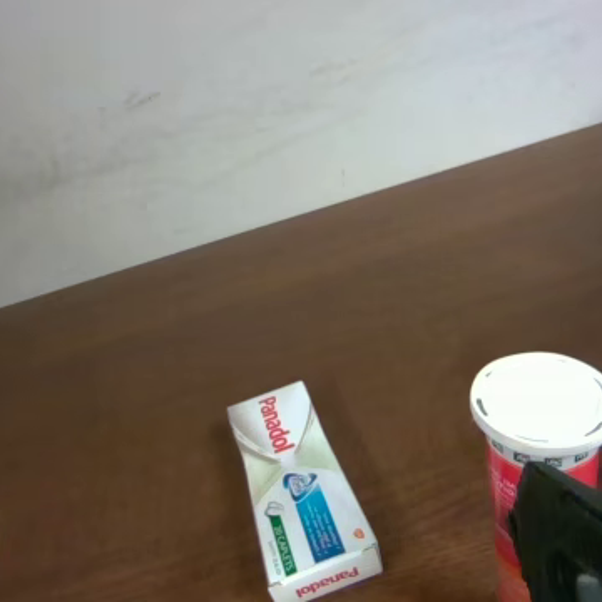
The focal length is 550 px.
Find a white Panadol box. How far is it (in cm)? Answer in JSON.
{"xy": [315, 534], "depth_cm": 24.7}
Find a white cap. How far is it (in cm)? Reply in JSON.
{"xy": [542, 395], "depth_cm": 14.3}
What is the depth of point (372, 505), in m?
0.283
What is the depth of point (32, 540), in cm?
32.7
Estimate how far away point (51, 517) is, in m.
0.340
